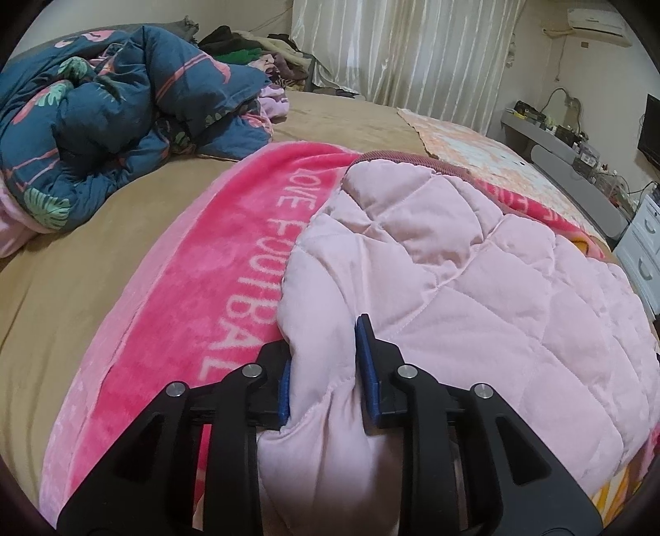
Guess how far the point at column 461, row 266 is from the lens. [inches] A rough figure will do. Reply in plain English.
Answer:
The camera sees the point at column 461, row 266 at a depth of 6 in.
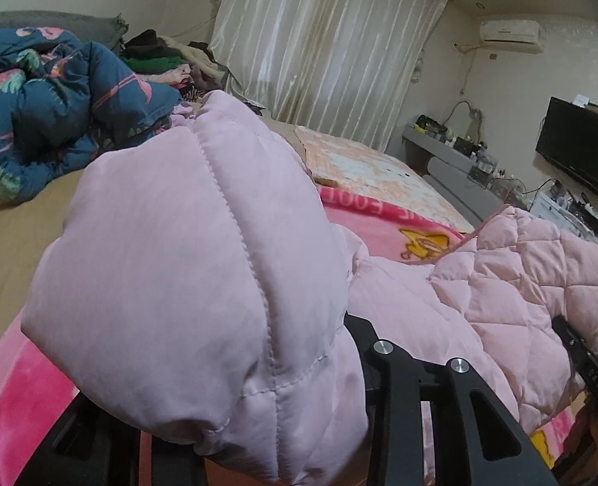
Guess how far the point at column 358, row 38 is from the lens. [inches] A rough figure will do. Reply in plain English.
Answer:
The camera sees the point at column 358, row 38 at a depth of 77 in.
